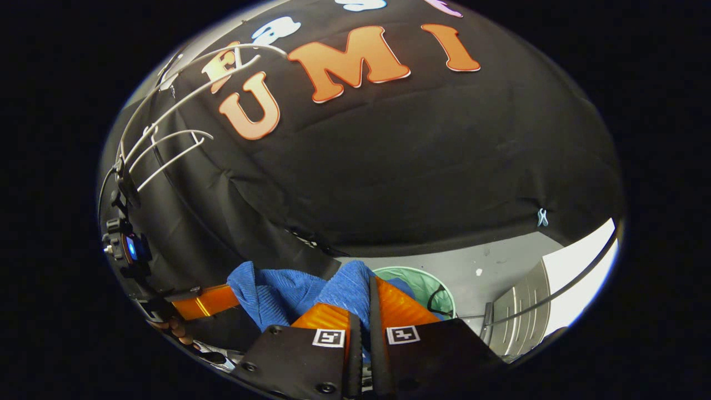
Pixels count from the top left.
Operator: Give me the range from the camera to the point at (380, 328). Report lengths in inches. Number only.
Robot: 2.6
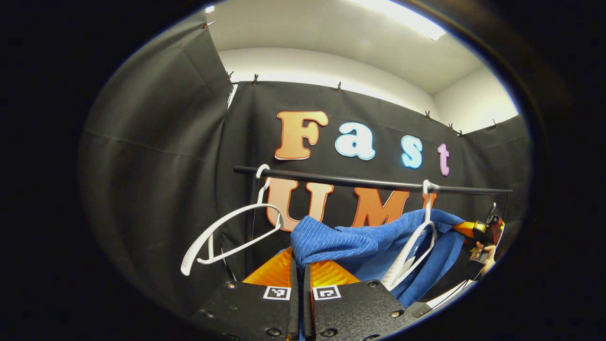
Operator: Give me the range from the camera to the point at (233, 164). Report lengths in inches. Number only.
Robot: 29.0
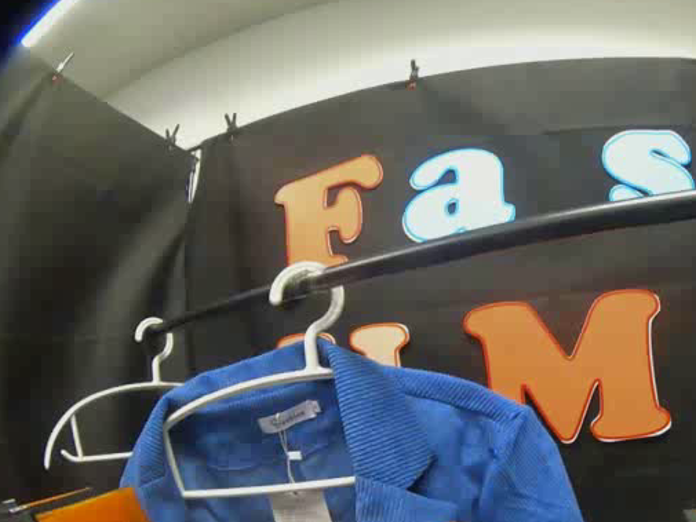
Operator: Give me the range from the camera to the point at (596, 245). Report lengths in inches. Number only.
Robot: 29.4
